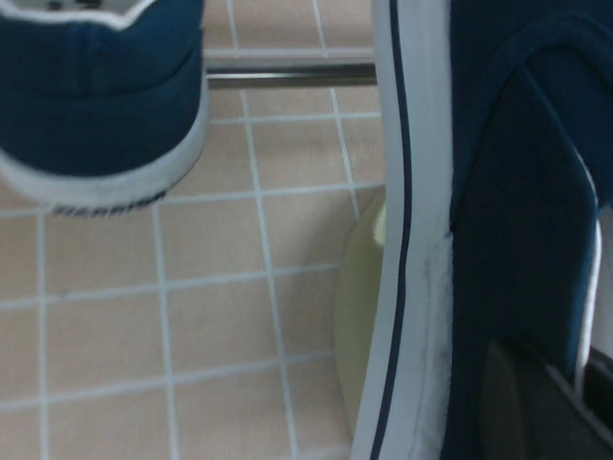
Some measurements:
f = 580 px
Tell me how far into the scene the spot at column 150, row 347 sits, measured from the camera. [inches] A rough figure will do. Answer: 10
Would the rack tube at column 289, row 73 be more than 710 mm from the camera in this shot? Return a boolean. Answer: false
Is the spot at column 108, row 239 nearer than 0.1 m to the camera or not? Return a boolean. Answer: false
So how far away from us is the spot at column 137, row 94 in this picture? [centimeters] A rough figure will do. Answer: 14
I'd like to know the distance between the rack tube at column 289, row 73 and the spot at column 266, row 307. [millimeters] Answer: 121
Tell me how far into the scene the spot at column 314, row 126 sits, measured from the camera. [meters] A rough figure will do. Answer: 0.31
